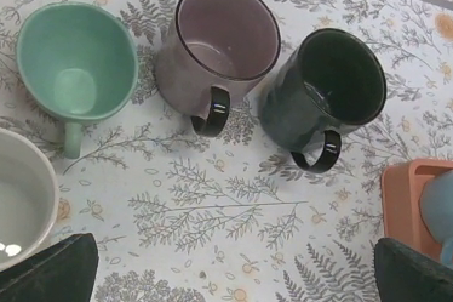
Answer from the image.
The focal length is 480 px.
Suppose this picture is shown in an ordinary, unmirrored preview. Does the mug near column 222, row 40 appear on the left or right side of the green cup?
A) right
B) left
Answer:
A)
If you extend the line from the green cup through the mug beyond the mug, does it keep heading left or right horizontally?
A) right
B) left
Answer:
A)
